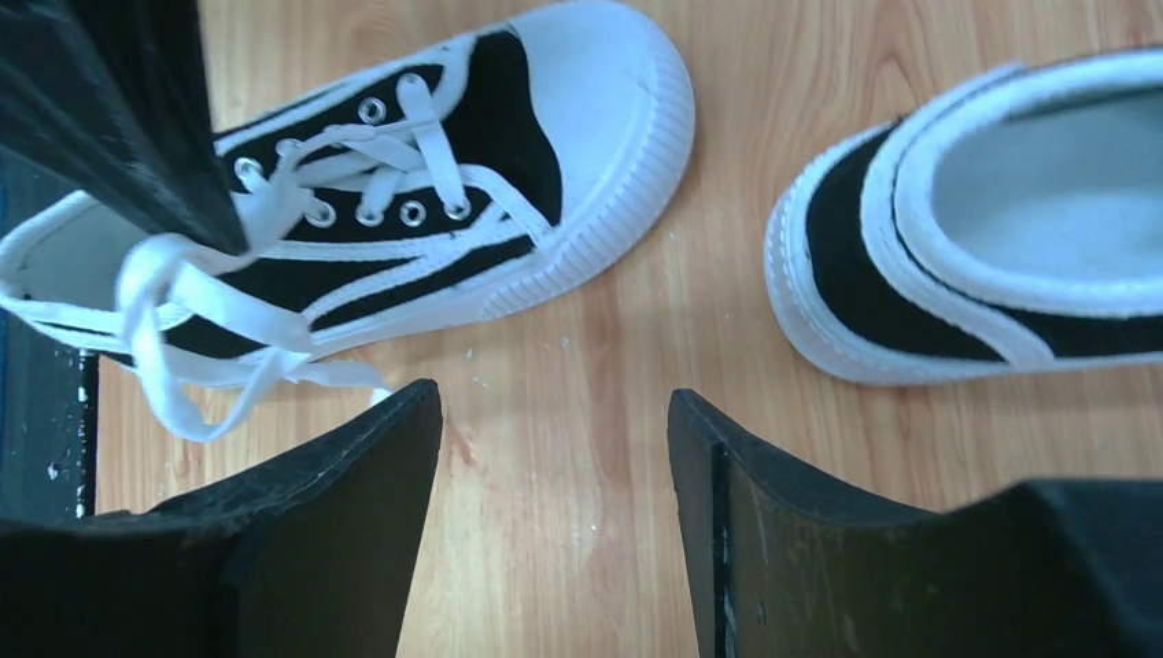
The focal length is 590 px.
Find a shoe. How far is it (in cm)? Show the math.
Location: (458, 178)
Opposite edges: (92, 349), (692, 94)
Apparent span = √((692 − 92)² + (349 − 94)²) = 652 px
Real span ≈ 22.2 cm
Depth = focal length × real span ÷ apparent span = 590 × 22.2 ÷ 652 = 20.1 cm
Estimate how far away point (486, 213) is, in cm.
19.3
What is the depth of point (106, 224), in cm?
21.5
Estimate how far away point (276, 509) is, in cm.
7.5
